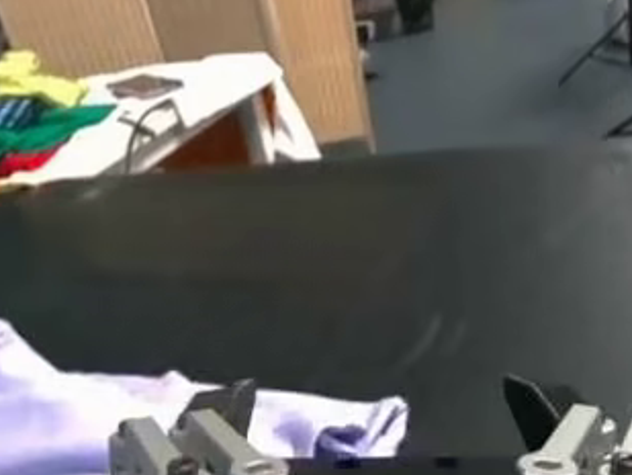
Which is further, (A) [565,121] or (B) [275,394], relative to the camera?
(A) [565,121]

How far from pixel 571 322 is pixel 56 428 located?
0.886 feet

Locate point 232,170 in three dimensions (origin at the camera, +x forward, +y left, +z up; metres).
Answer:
(0.709, 0.087, 0.069)

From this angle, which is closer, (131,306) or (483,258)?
(483,258)

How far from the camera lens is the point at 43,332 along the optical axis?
50.5 centimetres

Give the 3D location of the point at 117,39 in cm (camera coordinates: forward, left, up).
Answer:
(243.7, 70.9, 70.6)

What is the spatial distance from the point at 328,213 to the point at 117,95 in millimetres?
750

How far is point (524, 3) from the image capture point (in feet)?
15.957

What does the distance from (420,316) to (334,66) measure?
238.8 centimetres

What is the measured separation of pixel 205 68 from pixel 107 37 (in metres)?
1.361

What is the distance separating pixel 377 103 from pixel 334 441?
3385mm

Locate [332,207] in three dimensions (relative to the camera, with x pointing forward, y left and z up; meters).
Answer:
(0.571, -0.014, 0.025)

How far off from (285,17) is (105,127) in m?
1.688

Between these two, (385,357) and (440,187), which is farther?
(440,187)

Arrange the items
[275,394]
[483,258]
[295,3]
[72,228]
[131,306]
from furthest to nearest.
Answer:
[295,3] → [72,228] → [131,306] → [483,258] → [275,394]

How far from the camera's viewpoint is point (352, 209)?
55.6cm

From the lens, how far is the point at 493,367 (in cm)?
34.6

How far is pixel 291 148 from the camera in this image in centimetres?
134.9

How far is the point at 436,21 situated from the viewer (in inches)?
198.78

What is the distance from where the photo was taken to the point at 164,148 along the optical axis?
41.69 inches

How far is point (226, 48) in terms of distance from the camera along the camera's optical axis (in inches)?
92.63

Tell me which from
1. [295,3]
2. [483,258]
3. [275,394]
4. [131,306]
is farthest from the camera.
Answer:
[295,3]

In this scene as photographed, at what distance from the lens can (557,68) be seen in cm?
336.1
